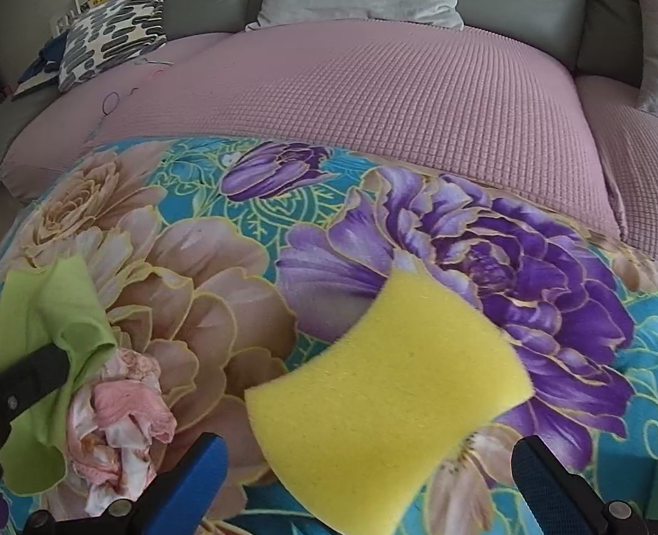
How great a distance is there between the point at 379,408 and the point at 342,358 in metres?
0.023

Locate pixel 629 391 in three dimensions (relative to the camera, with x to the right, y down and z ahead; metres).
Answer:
(0.155, 0.056, 0.117)

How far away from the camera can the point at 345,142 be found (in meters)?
0.275

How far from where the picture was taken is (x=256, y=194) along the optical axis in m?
0.227

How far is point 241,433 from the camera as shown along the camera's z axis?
13.8 centimetres

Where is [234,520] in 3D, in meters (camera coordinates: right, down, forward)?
(-0.045, 0.105, 0.114)

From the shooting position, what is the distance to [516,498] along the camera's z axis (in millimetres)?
103

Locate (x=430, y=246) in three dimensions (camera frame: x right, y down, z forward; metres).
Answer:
(0.056, -0.013, 0.184)

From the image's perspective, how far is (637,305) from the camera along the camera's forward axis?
0.472ft

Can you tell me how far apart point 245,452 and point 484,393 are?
0.343 ft

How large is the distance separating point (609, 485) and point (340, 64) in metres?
0.450

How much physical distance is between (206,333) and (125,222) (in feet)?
0.447

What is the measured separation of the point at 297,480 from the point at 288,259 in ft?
0.388

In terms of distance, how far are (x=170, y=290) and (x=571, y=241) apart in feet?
0.820

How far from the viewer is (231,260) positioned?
7.73 inches

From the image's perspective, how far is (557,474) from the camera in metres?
0.065

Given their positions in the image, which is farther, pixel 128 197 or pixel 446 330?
pixel 128 197

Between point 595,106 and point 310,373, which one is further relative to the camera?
point 595,106

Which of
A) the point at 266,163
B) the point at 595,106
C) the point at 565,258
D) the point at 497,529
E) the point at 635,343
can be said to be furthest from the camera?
the point at 595,106

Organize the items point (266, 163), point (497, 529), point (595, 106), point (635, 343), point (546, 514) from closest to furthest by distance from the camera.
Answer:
point (546, 514) < point (497, 529) < point (635, 343) < point (266, 163) < point (595, 106)

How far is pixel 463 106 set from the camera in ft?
0.940

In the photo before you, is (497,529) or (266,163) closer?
(497,529)

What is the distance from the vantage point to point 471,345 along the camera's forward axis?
118 millimetres
